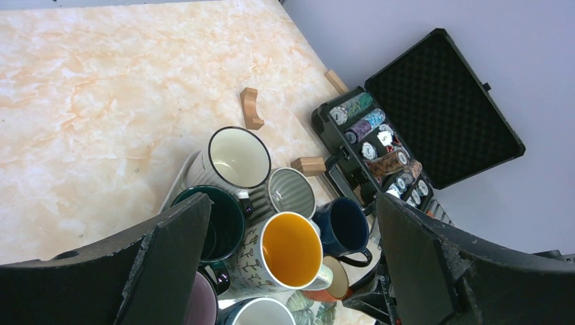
Query: Is the gripper to the left of the orange mug at (334, 294) in the image? (Y/N)
Result: Y
